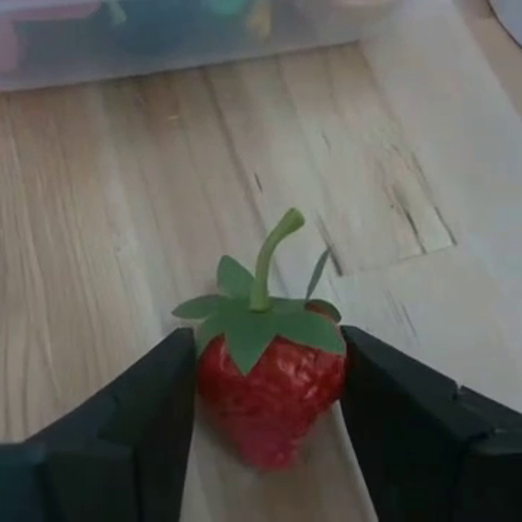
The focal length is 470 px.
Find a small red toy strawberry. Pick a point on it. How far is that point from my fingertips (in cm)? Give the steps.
Where the fingertips would meet: pixel (267, 343), depth ~ 10.9 cm
Small red toy strawberry: pixel (268, 338), depth ~ 9.1 cm
Forward = object depth - fingertip depth = 9.1 - 10.9 = -1.8 cm
Right of the fingertips ~ -0.1 cm
Down from the fingertips ~ -0.4 cm
Distance = sqrt(forward**2 + right**2 + down**2) = sqrt((-1.8)**2 + (-0.1)**2 + (-0.4)**2) = 1.8 cm
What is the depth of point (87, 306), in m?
0.12
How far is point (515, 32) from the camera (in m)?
0.17
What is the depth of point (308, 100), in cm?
14.6
